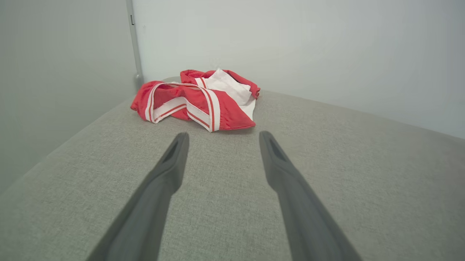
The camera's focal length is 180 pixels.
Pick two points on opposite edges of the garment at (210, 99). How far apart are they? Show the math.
Actual size ≈ 22.1 cm
Endpoints: (139, 90), (255, 106)
Size in the image = √((255 − 139)² + (106 − 90)²) = 117 px
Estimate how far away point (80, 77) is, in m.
0.52
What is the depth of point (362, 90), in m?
0.61
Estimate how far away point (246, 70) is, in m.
0.67
